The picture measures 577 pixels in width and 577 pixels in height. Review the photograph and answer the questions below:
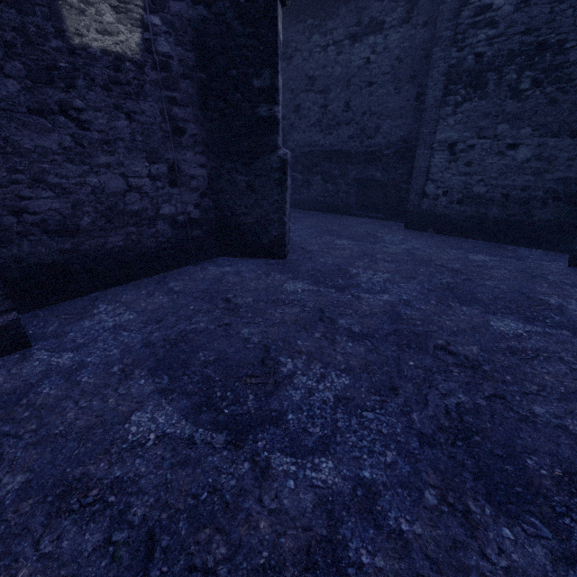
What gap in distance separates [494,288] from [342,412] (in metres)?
4.28

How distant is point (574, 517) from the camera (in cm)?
196

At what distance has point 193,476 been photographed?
2221mm

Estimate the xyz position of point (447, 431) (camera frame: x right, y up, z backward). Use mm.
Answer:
(1419, -1274, -2572)

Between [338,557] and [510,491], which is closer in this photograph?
[338,557]

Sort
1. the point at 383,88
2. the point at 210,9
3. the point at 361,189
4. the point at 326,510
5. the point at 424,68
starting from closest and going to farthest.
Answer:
the point at 326,510 → the point at 210,9 → the point at 424,68 → the point at 383,88 → the point at 361,189

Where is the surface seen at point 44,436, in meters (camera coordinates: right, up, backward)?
(-2.15, -1.31, -2.54)

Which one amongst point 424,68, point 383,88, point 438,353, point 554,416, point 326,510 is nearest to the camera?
point 326,510

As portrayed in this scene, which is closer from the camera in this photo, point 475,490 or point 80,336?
point 475,490

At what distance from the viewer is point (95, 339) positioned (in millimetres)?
3885

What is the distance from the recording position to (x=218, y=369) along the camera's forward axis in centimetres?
333

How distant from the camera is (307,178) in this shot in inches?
481

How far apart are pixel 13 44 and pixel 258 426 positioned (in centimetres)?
556

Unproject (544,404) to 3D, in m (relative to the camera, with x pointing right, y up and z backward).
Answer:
(2.52, -1.14, -2.84)

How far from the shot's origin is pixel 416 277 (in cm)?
580

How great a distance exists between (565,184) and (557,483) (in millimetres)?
7468

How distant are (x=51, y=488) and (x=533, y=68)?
10637 mm

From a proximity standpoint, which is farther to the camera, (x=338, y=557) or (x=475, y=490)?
(x=475, y=490)

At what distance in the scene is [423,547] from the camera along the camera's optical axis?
1.81 m

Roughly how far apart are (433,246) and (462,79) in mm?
4260

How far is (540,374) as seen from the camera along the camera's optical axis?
323 centimetres

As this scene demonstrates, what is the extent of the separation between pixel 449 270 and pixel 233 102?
5.56m

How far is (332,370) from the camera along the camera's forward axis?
3.30 meters
